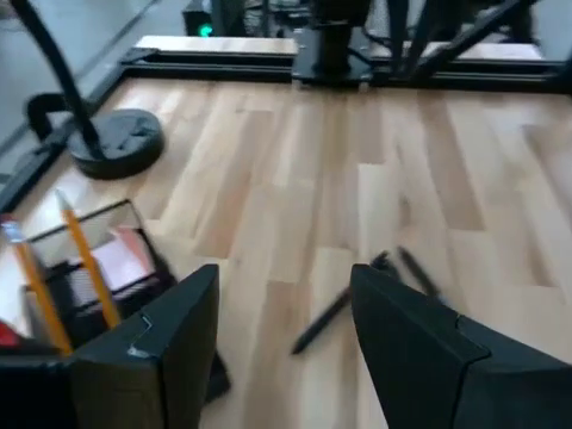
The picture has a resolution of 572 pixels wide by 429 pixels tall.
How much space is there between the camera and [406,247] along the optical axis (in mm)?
413

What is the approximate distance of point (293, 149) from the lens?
0.534 m

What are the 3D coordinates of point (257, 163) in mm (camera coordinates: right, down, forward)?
(-38, -67, 511)

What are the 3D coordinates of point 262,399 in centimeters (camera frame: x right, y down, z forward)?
(-1.9, 14.8, 30.4)

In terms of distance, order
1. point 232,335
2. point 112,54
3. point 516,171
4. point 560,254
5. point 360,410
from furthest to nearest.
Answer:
1. point 112,54
2. point 516,171
3. point 560,254
4. point 232,335
5. point 360,410

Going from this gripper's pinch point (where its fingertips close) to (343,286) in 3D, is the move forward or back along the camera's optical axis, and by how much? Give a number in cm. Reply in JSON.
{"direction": "forward", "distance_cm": 27.0}

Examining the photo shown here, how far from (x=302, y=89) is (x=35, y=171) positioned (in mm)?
420

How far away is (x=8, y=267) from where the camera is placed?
1.276 feet

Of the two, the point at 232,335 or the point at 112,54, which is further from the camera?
the point at 112,54

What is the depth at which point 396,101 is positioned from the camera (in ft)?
2.031

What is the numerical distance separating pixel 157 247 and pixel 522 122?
531 mm

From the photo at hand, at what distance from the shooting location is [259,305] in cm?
36.3

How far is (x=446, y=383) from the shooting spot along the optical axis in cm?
6.5

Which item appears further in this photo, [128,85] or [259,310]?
[128,85]

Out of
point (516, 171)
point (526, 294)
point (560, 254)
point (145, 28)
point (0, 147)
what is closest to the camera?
point (526, 294)

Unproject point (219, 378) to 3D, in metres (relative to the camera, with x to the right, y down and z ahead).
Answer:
(-0.052, 0.127, 0.295)

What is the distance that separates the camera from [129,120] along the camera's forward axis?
531mm

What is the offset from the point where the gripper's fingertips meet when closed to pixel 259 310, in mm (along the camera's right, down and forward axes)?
(-28, 70, 250)

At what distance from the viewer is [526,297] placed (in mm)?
373

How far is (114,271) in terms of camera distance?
1.200ft

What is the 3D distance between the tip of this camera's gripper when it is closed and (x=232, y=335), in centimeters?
25.4

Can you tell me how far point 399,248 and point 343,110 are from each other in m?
0.276

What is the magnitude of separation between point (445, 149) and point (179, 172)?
0.354 m

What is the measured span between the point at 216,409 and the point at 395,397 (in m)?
0.257

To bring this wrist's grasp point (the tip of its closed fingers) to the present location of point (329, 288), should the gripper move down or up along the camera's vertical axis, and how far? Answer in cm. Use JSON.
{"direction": "down", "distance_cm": 5.2}

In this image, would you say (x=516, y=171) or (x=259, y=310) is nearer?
(x=259, y=310)

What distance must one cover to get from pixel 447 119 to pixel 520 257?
25.5 cm
